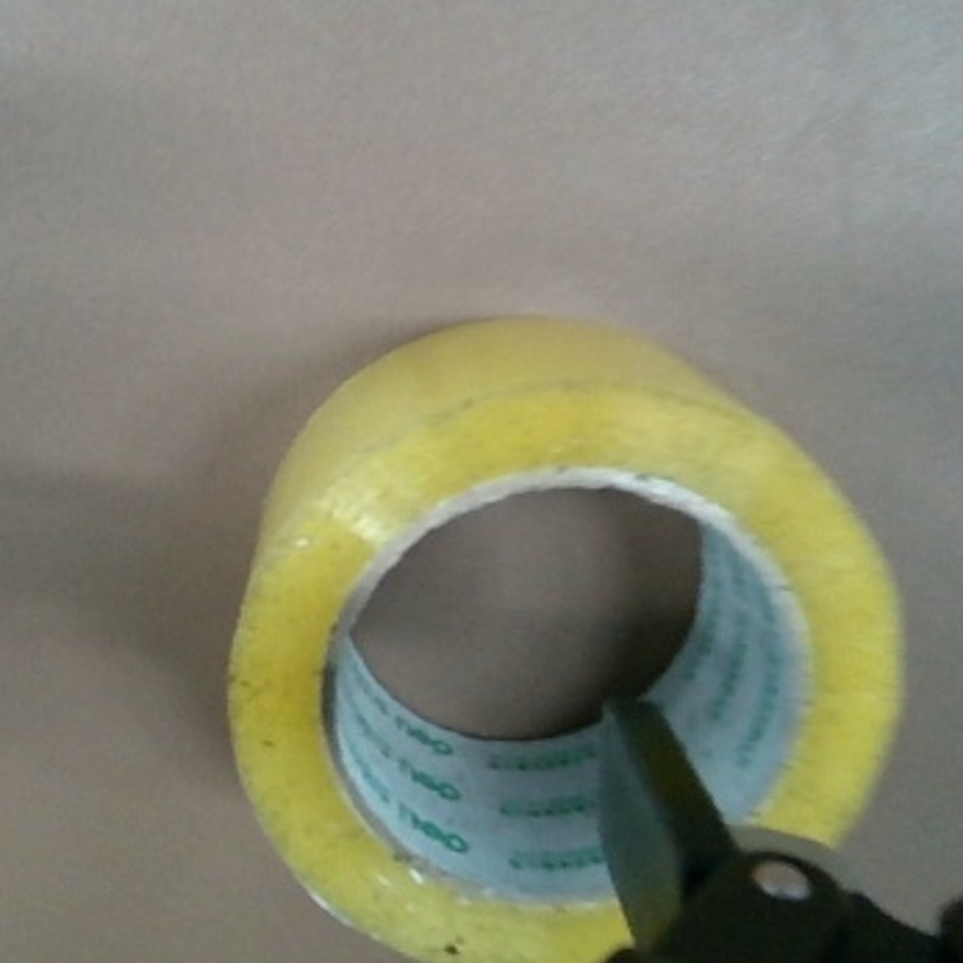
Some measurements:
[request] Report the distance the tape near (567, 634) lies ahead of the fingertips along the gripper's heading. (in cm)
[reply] Something like 5.8 cm.
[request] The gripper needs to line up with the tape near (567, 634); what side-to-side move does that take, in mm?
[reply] For the tape near (567, 634): 53 mm right.
